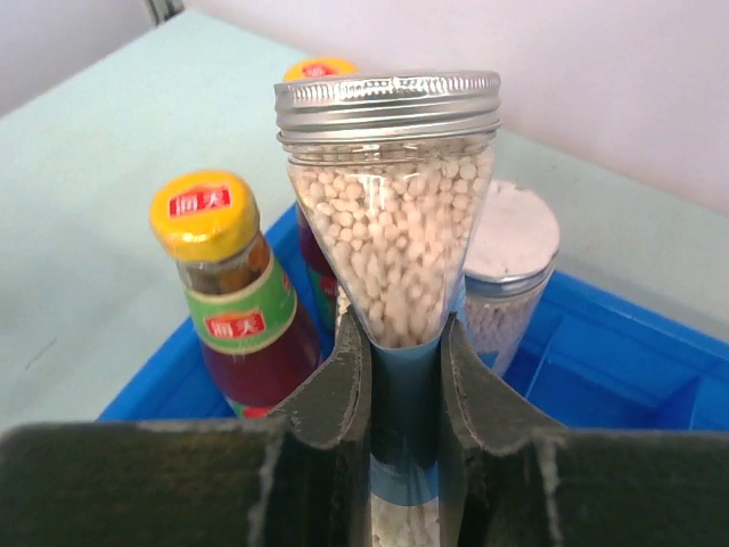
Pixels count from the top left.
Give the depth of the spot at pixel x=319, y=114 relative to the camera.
Around 0.103 m
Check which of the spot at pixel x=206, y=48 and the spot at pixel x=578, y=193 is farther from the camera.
The spot at pixel x=206, y=48
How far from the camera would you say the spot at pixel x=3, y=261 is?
Around 0.404 m
